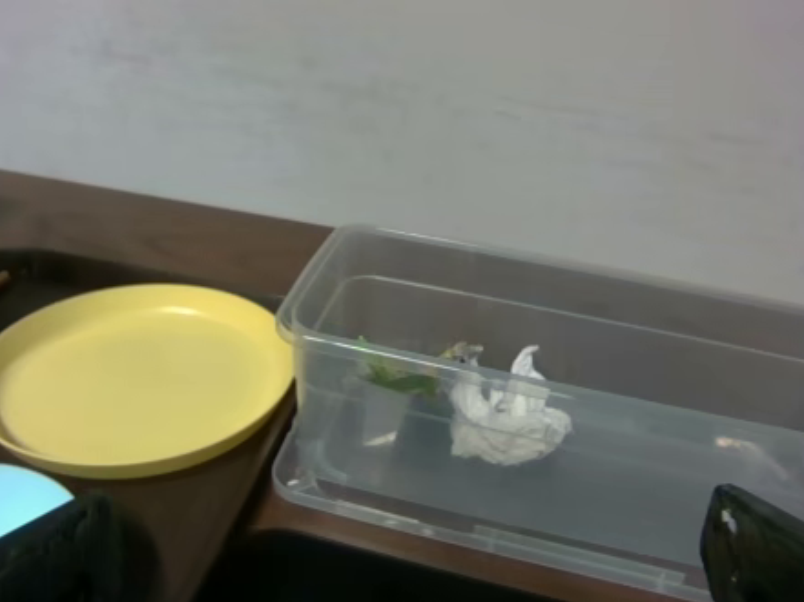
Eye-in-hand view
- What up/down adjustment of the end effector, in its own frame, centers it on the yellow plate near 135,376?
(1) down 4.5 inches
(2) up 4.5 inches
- 1
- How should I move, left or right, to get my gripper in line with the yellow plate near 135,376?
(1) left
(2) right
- 1
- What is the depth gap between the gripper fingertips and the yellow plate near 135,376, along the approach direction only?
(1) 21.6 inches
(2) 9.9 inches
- 2
